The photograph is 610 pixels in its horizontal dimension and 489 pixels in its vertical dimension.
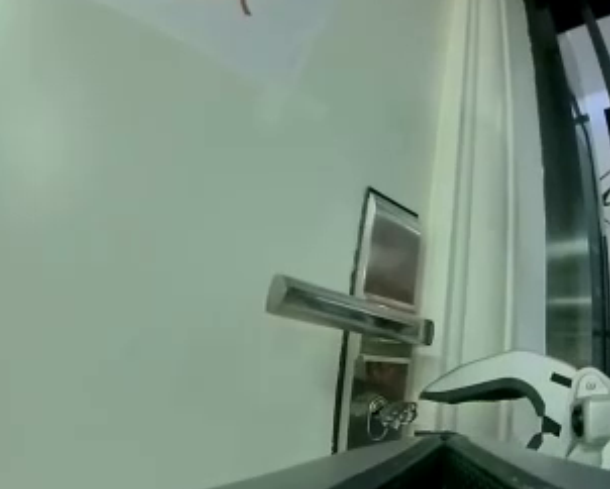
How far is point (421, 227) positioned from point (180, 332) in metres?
0.242

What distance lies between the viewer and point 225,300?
0.216m

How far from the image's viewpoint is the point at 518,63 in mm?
567

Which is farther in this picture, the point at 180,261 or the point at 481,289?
the point at 481,289

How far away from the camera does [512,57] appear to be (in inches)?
17.70

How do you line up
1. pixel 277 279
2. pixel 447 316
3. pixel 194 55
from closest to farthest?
pixel 277 279
pixel 194 55
pixel 447 316

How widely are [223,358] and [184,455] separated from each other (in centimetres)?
6.7

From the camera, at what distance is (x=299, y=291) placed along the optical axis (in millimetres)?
166

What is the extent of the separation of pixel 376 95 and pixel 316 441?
1.125 feet

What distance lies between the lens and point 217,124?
0.237 metres

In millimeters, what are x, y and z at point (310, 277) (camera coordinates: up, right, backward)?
(-26, 3, -248)

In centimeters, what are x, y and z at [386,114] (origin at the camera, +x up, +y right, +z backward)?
(14.7, 8.2, -32.7)

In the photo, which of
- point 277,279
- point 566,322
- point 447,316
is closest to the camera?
point 277,279

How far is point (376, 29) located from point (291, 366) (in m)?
0.390

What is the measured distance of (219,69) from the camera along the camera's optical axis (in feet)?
0.801

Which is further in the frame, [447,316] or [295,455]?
[447,316]

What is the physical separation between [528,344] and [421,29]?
1.675ft

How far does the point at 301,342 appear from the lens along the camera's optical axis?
0.233 m

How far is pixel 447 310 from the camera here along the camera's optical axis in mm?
270

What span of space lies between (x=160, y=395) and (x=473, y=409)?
275mm

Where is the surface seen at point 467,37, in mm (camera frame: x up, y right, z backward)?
(359, 233, -420)

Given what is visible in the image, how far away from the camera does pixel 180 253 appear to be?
21.0 cm

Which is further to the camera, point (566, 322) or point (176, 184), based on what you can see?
point (566, 322)
